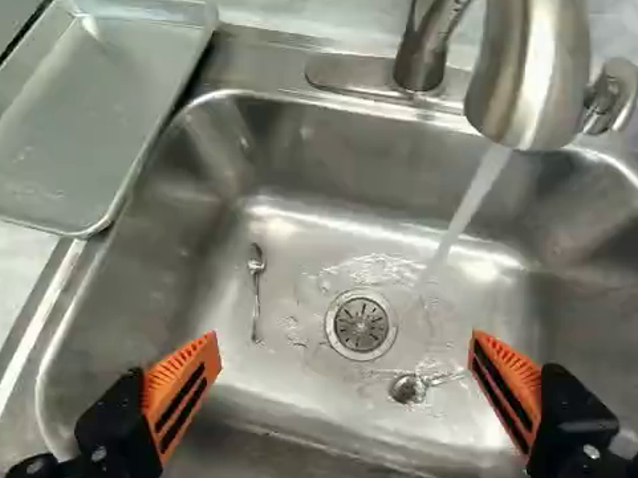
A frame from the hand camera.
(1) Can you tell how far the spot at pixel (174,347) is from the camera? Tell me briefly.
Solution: Somewhere near 43.3 cm.
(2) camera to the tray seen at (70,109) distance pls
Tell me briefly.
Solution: Close to 40.2 cm.
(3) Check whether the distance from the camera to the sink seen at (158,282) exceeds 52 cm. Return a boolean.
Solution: false
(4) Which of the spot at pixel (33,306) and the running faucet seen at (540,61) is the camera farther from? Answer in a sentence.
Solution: It would be the spot at pixel (33,306).
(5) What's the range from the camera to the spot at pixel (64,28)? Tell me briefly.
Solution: About 45.4 cm.
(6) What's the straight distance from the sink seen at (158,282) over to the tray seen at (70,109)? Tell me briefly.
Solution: Best guess: 22.6 cm.
